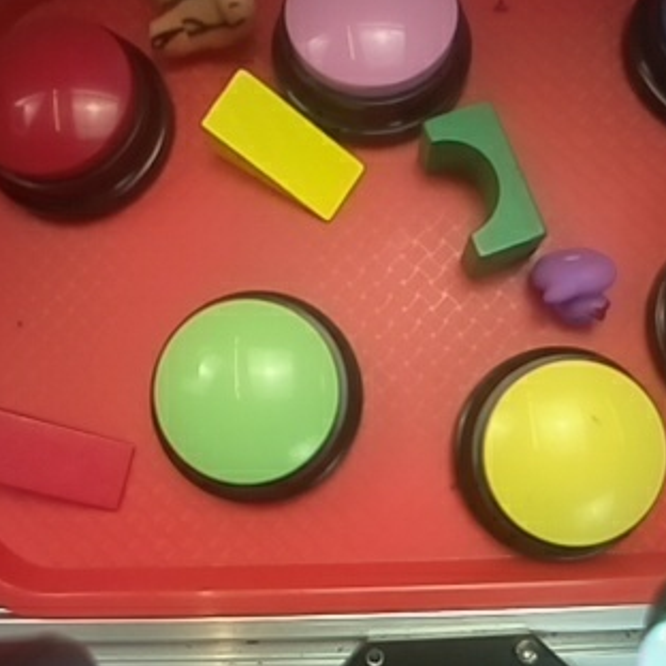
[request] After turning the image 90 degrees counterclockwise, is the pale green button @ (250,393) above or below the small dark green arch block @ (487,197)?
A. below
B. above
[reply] A
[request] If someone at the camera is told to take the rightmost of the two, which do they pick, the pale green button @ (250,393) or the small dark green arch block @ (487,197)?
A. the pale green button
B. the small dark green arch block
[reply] B
